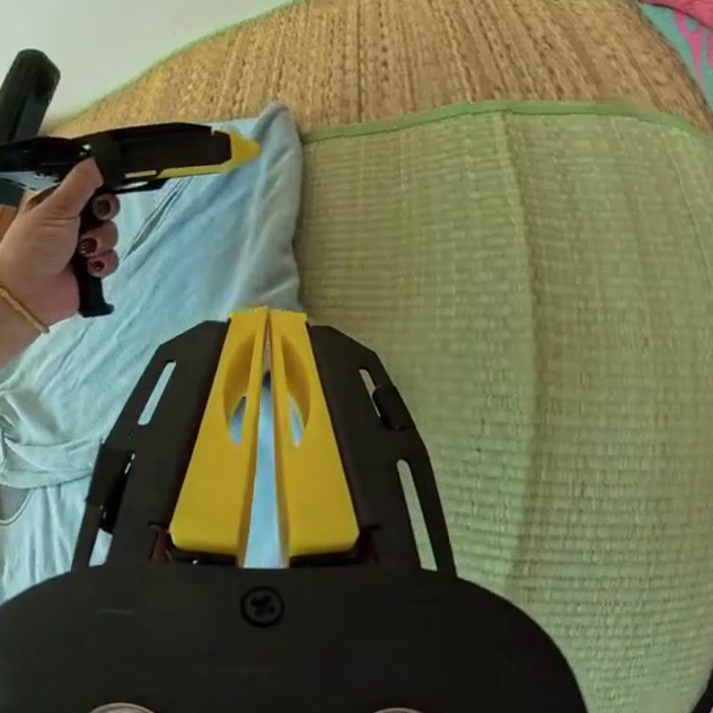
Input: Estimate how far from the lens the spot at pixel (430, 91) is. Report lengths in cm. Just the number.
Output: 25.5
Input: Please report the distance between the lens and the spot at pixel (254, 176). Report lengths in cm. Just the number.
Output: 27.9
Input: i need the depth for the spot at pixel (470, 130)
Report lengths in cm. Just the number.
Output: 23.5
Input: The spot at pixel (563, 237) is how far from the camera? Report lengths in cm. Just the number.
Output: 20.5
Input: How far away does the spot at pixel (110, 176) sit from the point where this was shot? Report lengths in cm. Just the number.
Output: 14.7
